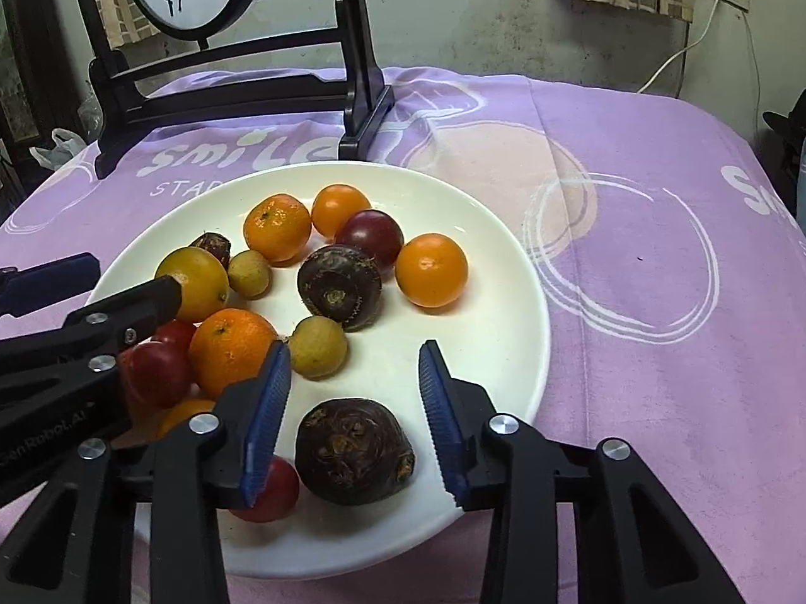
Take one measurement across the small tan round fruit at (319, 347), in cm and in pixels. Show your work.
Real size ~ 3.1 cm
Endpoints: (314, 315), (324, 379)
Size in pixels = sqrt((324 - 314)**2 + (379 - 315)**2) = 65 px
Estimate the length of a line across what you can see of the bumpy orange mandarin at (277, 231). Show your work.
Real size ~ 4.0 cm
Endpoints: (260, 254), (300, 201)
Size in pixels = sqrt((300 - 260)**2 + (254 - 201)**2) = 66 px
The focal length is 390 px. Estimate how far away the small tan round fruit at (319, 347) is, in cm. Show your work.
Depth = focal length * real size / size in pixels = 390 * 3.1 / 65 = 18.6 cm
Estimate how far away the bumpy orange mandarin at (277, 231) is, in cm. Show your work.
Depth = focal length * real size / size in pixels = 390 * 4.0 / 66 = 23.6 cm
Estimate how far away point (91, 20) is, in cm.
33.9
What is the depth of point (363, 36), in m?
0.307
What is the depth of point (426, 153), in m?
0.315
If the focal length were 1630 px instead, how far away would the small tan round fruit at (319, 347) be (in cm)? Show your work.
Depth = focal length * real size / size in pixels = 1630 * 3.1 / 65 = 77.7 cm
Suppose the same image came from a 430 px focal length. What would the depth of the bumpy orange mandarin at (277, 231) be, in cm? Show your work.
Depth = focal length * real size / size in pixels = 430 * 4.0 / 66 = 26.1 cm
